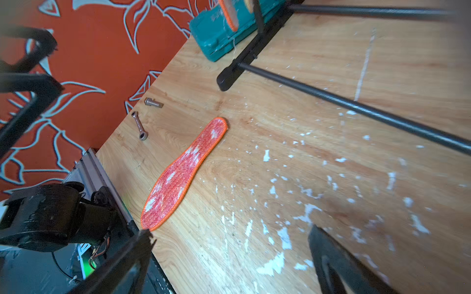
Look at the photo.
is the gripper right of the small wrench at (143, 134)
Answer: Yes
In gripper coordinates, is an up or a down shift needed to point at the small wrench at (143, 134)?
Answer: Move the gripper down.
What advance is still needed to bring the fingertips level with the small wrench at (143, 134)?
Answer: 33.8cm more.
